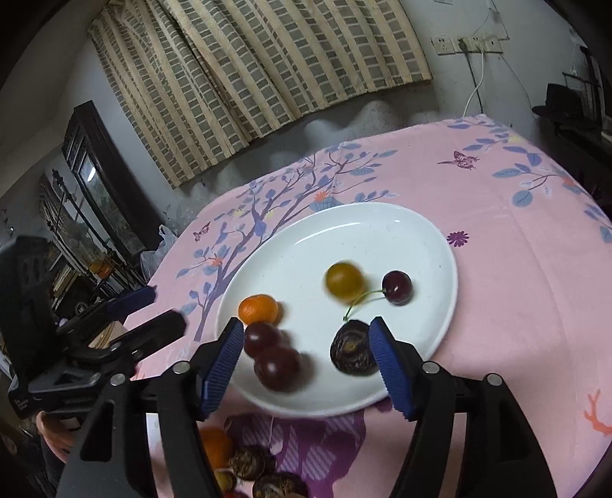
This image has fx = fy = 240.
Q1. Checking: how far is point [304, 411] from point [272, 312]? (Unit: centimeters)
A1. 11.5 cm or so.

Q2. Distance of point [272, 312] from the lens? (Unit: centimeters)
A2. I'd say 23.6 cm.

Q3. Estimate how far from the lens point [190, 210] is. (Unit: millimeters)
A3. Point [190, 210] sits about 1178 mm away.

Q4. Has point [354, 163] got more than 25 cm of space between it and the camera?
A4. yes

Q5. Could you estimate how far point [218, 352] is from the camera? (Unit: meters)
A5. It's 0.086 m away.

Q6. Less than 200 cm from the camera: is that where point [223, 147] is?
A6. yes

